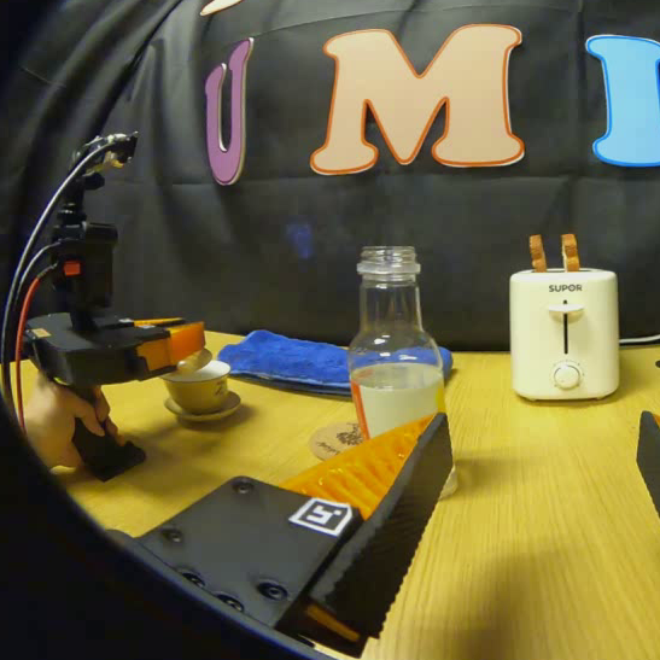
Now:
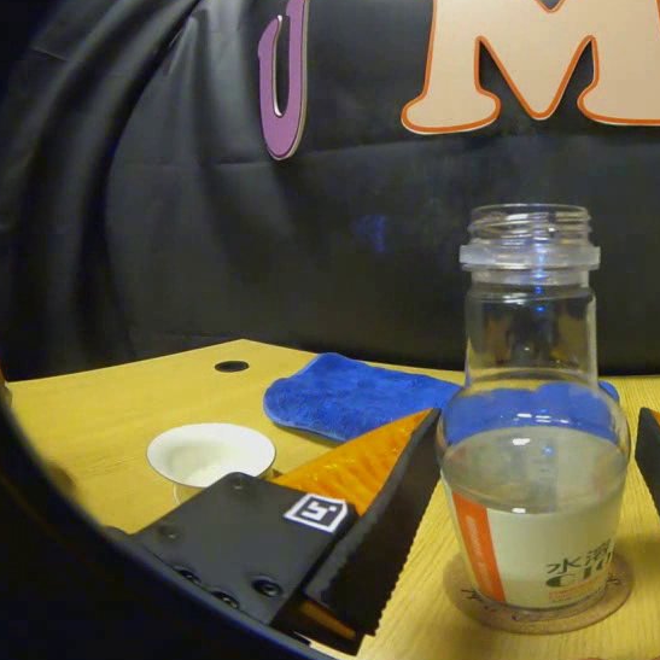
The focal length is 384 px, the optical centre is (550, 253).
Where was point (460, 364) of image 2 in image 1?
[353, 337]
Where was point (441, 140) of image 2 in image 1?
[337, 177]
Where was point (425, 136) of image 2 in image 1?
[326, 175]
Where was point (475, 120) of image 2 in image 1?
[360, 164]
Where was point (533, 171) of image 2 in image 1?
[400, 201]
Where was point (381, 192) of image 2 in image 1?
[297, 214]
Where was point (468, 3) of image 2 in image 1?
[361, 69]
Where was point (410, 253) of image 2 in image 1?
[317, 259]
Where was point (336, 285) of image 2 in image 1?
[265, 282]
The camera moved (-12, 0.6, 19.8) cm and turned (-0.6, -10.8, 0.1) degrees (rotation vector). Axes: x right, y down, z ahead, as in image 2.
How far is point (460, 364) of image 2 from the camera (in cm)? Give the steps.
Match in image 1: (353, 337)
Lens distortion: too large to triangulate
Depth ≈ 51.4 cm
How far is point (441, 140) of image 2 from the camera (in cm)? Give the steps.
Match in image 1: (337, 177)
Lens distortion: too large to triangulate
Depth ≈ 46.6 cm
